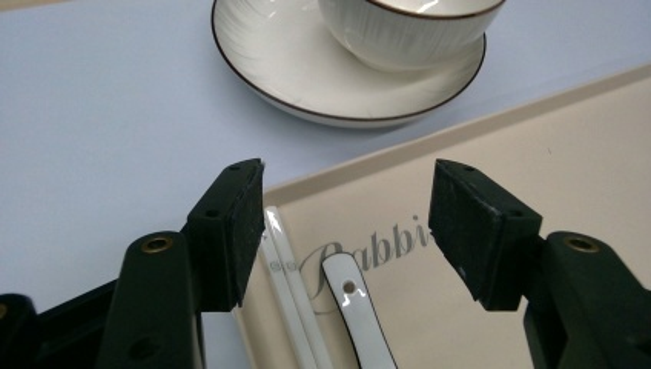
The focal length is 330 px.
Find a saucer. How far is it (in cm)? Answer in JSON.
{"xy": [281, 49], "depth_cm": 23.7}
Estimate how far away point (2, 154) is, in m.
0.188
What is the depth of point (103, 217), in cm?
17.5
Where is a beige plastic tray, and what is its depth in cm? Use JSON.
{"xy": [561, 149], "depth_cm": 21.7}
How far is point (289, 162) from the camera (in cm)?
20.1
